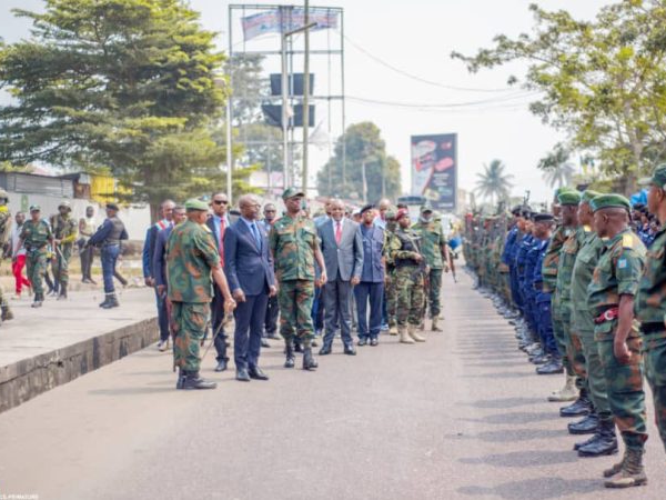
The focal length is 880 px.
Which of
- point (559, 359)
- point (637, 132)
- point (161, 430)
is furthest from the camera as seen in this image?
point (637, 132)

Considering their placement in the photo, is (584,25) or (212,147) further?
(212,147)

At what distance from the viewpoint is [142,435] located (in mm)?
7080

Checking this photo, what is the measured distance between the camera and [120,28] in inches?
1300

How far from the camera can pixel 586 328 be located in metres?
6.20

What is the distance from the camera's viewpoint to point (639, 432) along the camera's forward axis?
5.56 metres

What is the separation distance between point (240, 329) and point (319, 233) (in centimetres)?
314

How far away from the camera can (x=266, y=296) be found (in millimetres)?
10055

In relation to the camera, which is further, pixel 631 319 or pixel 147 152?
pixel 147 152

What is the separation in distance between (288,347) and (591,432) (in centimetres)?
462

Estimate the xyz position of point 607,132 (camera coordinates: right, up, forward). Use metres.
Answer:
(7.37, 3.14, 23.26)

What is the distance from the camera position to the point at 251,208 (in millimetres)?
9763

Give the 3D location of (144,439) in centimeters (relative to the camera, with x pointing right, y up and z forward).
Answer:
(-147, -148, 692)

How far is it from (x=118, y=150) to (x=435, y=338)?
877 inches

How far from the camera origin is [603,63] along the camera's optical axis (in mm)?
20961

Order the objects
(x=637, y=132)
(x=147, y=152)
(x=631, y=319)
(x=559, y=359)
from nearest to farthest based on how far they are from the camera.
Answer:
1. (x=631, y=319)
2. (x=559, y=359)
3. (x=637, y=132)
4. (x=147, y=152)

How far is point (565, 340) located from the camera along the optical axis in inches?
299

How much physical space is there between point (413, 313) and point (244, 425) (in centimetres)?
630

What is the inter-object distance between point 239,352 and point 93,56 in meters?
25.9

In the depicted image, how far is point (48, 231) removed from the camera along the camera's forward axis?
1627cm

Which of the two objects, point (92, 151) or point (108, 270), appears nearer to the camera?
point (108, 270)

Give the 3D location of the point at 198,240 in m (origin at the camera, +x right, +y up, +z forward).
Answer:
(-1.39, 0.10, 9.11)

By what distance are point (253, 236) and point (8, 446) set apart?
3.89 m
